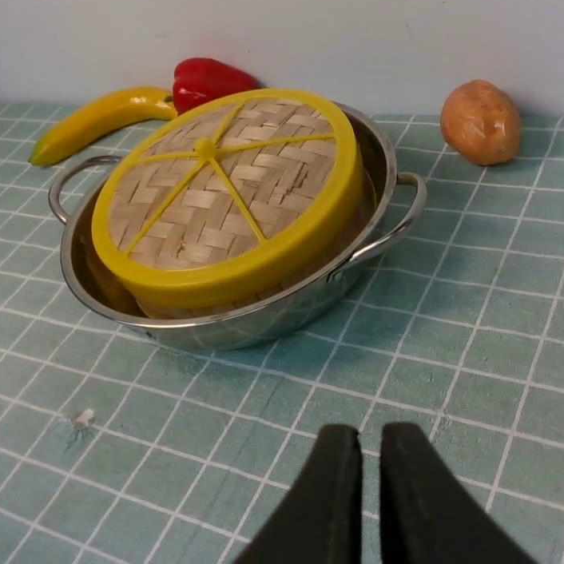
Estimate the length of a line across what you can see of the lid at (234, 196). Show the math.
True size ≈ 21.4 cm
Edges: (97, 252), (356, 148)
Size in the image = sqrt((356 - 97)^2 + (252 - 148)^2) = 279 px
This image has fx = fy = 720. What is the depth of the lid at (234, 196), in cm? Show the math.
Distance from the camera = focal length * true size / size in the image = 720 * 21.4 / 279 = 55.2 cm
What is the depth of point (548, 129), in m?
0.672
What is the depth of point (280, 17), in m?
0.718
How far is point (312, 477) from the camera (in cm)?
9.6
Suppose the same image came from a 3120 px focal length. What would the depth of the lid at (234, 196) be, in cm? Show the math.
Distance from the camera = focal length * true size / size in the image = 3120 * 21.4 / 279 = 239.3 cm
